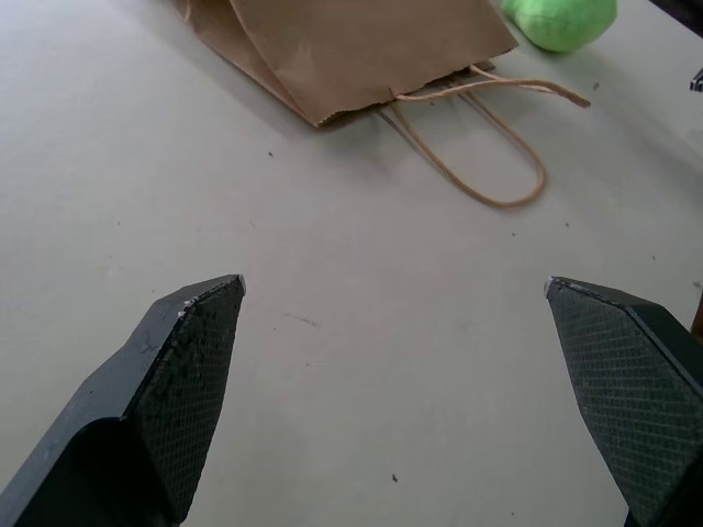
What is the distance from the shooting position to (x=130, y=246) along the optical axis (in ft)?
0.534

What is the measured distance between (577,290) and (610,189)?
248mm

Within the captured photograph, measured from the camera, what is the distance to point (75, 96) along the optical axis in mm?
194

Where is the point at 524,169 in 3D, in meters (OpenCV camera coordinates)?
(0.108, -0.058, 0.270)

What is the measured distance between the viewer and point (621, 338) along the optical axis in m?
0.073

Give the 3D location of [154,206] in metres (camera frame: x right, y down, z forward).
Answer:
(-0.080, -0.023, 0.175)

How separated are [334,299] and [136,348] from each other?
11.5 centimetres

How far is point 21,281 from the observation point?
143 millimetres

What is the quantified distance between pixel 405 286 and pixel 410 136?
0.337 ft

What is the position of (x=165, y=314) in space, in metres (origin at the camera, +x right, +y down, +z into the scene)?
(-0.031, 0.009, 0.072)

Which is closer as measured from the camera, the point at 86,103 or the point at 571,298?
the point at 571,298

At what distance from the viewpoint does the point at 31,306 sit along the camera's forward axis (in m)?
0.140

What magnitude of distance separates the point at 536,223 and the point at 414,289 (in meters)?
0.098

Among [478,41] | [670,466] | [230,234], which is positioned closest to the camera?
[670,466]

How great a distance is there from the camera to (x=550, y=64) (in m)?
0.374

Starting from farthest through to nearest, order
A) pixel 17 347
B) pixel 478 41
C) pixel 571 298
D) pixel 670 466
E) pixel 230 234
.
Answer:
pixel 478 41, pixel 230 234, pixel 17 347, pixel 571 298, pixel 670 466

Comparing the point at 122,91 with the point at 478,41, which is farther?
the point at 478,41

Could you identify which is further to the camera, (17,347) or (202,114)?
(202,114)

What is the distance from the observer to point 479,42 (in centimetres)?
29.8

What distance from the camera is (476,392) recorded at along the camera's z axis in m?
0.174

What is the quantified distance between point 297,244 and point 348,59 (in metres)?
0.122

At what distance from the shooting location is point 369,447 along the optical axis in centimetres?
14.9

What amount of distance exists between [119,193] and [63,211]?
21 millimetres
